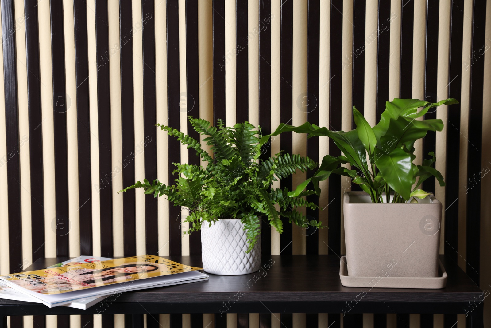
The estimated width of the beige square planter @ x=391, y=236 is seventeen centimetres.
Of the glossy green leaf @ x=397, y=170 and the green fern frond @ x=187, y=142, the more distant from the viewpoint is the green fern frond.
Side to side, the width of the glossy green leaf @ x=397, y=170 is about six centimetres.
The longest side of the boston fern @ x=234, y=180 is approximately thirty-eight centimetres.
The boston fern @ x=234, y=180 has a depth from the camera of ninety-six centimetres.
